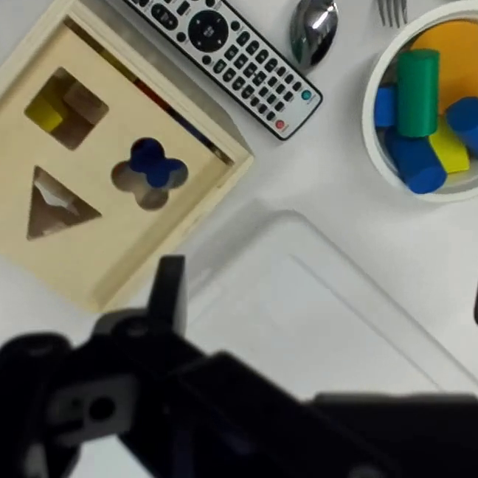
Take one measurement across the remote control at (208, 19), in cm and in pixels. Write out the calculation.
Physical span ≈ 4.8 cm
Opposite edges: (181, 50), (226, 1)
Apparent span = √((226 − 181)² + (50 − 1)²) = 67 px
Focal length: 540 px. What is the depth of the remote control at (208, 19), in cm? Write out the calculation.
Depth = focal length × physical span / apparent span = 540 × 4.8 / 67 = 38.7 cm
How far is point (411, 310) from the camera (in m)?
0.551
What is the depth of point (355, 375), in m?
0.442
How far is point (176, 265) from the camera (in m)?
0.148
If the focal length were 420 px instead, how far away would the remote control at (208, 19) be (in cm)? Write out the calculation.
Depth = focal length × physical span / apparent span = 420 × 4.8 / 67 = 30.1 cm
